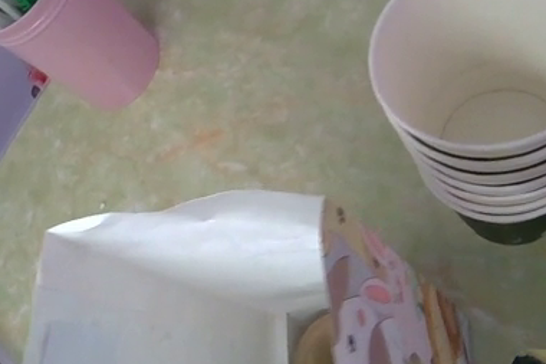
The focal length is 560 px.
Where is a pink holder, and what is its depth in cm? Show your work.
Position in the image: (79, 36)
Edges: (51, 79), (117, 1)
Size in pixels = √((117 - 51)² + (79 - 1)²) = 102 px
Real size ≈ 10.1 cm
Distance from the camera = focal length · real size / size in pixels = 560 · 10.1 / 102 = 55.5 cm
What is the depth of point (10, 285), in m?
0.588
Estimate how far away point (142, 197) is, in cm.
54.4
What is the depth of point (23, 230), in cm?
60.9
